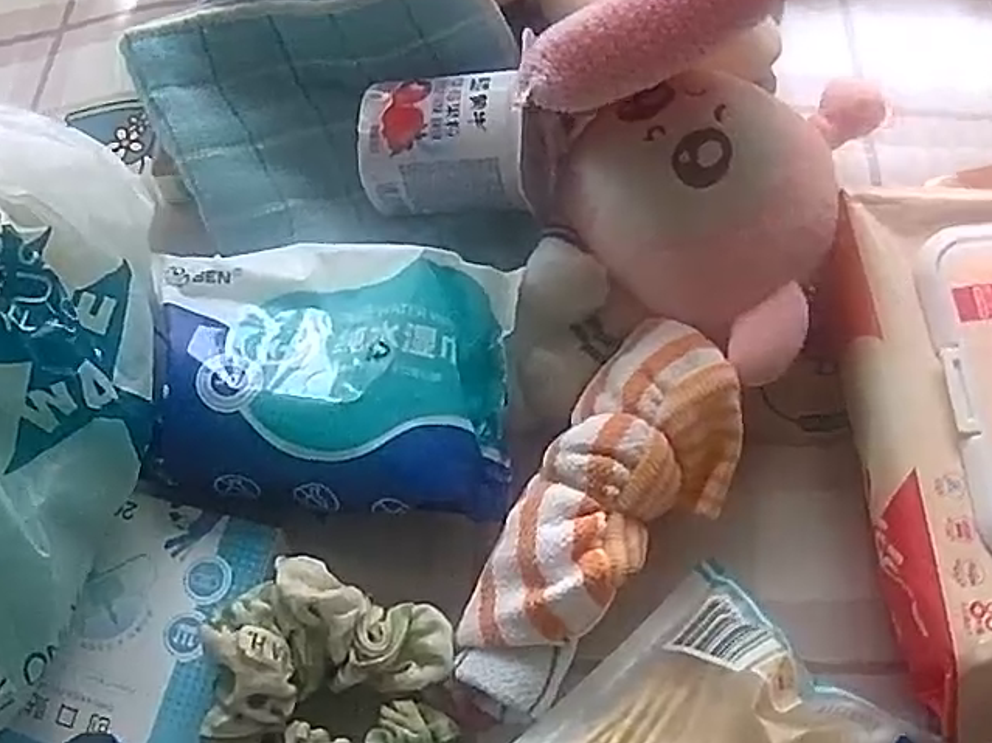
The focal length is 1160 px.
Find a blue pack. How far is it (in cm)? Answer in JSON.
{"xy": [331, 400], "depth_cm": 35.6}
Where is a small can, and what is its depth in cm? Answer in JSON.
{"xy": [446, 143], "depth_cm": 37.2}
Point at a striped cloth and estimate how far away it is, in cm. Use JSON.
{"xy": [615, 498], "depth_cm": 31.9}
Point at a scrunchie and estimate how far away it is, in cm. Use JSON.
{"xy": [322, 715], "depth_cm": 33.9}
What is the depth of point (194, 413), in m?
0.36
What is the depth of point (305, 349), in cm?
36.4
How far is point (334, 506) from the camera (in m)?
0.37
